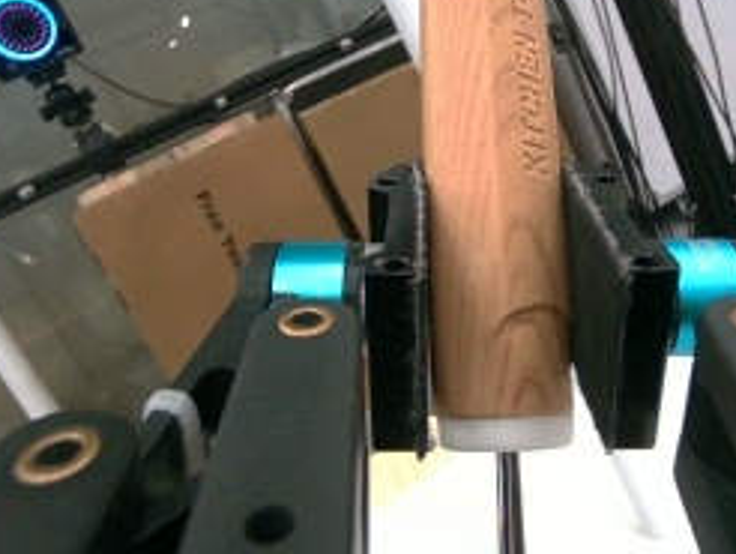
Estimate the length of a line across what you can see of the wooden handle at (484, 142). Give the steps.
Actual size ≈ 2.0 cm
Edges: (426, 145), (558, 139)
Size in the image = √((558 - 426)² + (145 - 139)²) = 132 px
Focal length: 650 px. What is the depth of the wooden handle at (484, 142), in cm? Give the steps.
Depth = focal length · actual size / size in the image = 650 · 2.0 / 132 = 9.8 cm
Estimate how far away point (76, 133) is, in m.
1.072
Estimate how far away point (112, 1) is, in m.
2.464
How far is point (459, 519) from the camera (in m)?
0.450
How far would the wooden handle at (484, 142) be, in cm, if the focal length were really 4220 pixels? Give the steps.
Depth = focal length · actual size / size in the image = 4220 · 2.0 / 132 = 63.9 cm
